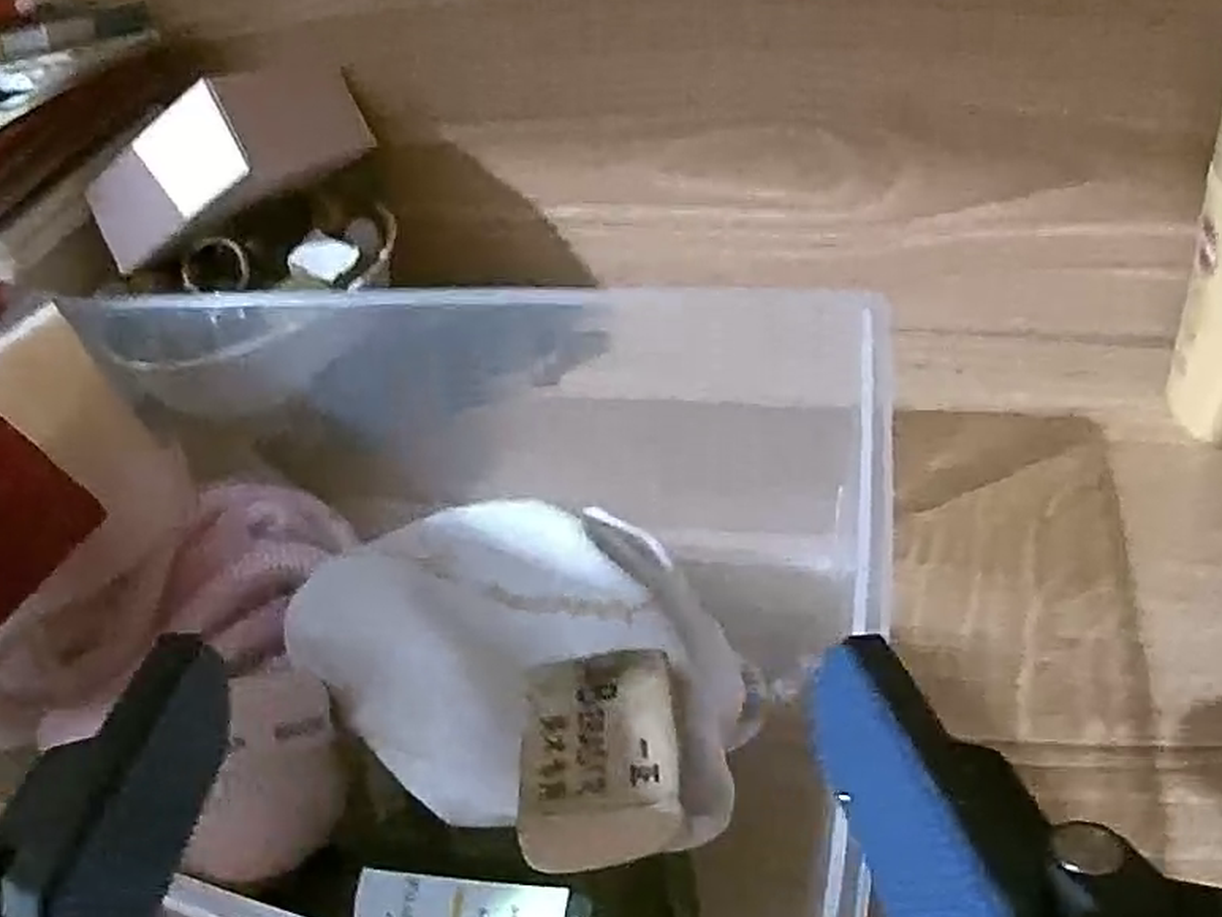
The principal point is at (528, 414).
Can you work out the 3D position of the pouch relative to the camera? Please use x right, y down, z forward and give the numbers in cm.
(-11.3, 2.2, 19.3)
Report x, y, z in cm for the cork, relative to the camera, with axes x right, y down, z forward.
(1.1, 5.0, 13.6)
